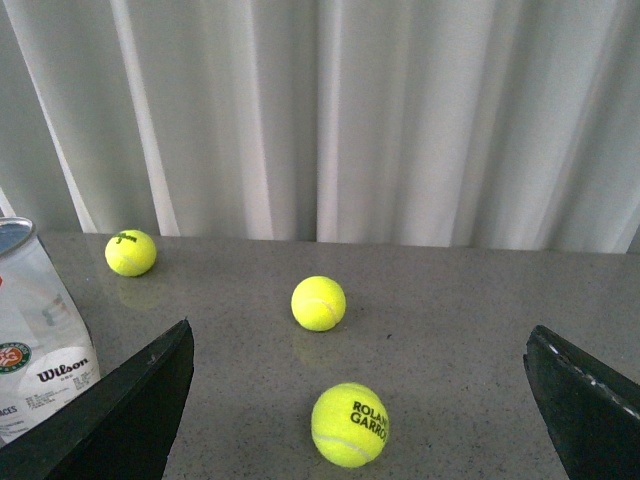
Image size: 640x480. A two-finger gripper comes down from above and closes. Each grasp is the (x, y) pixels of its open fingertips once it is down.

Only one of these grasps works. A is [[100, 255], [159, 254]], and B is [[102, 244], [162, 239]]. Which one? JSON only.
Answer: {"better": "A", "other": "misses"}

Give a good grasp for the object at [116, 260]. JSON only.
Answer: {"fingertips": [[99, 259], [162, 249]]}

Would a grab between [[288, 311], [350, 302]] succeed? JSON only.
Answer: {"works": true}

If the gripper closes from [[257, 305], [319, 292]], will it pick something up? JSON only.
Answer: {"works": false, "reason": "finger_hits_object"}

